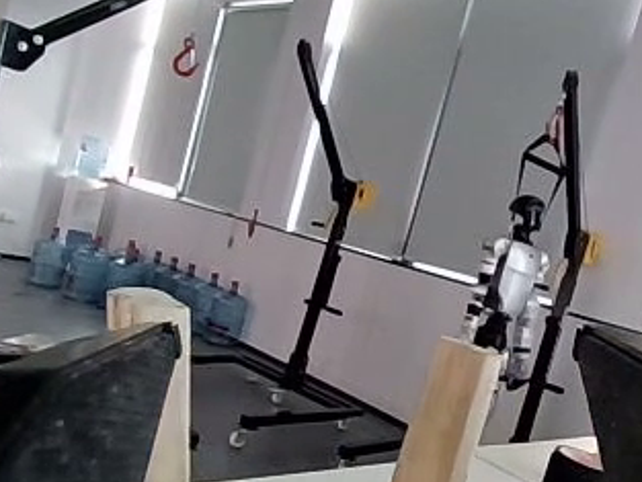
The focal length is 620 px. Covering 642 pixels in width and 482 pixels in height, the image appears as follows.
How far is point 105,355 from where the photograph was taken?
81 mm

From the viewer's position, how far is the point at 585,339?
90 mm

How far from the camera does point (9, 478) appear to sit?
0.198 ft

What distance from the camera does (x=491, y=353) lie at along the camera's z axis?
0.622ft
